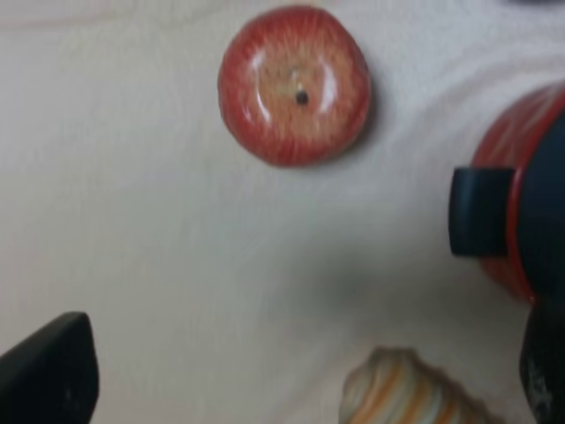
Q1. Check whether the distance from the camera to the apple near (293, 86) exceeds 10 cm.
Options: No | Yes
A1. Yes

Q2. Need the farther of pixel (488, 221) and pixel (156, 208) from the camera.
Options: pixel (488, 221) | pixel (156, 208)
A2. pixel (156, 208)

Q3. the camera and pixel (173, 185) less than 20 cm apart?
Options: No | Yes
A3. No

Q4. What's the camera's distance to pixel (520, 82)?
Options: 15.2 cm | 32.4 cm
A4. 32.4 cm

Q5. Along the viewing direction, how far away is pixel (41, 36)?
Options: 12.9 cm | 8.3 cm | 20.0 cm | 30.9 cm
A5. 30.9 cm

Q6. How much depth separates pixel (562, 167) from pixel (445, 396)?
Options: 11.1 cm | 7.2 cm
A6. 7.2 cm

